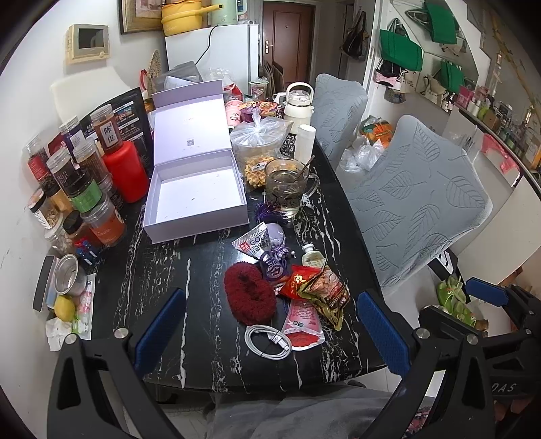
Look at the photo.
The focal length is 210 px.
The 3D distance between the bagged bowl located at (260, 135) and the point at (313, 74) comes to 363.9cm.
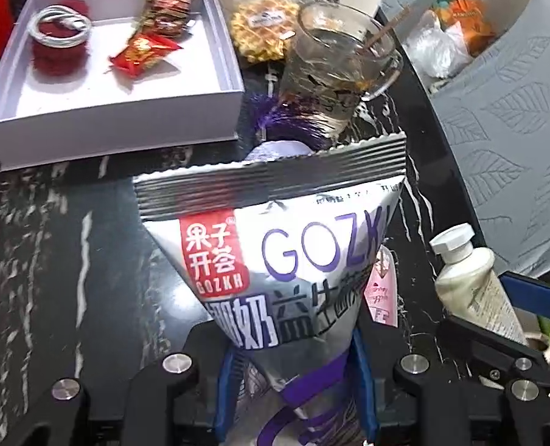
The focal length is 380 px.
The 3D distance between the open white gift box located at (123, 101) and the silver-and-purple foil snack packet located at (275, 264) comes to 23.3cm.
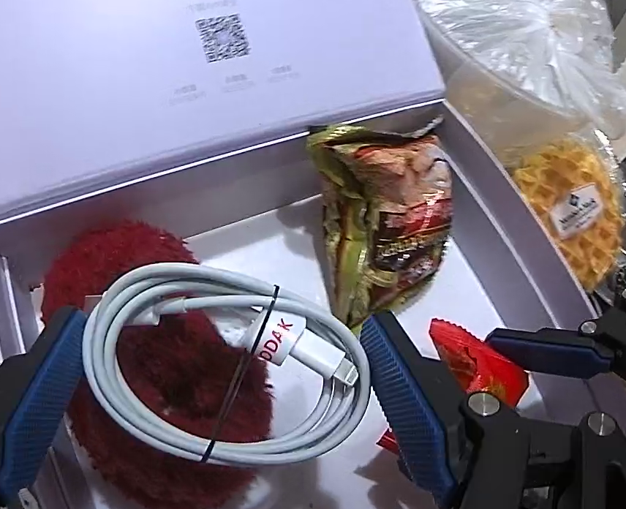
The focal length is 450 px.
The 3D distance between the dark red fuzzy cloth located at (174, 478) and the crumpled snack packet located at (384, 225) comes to 12.8cm.
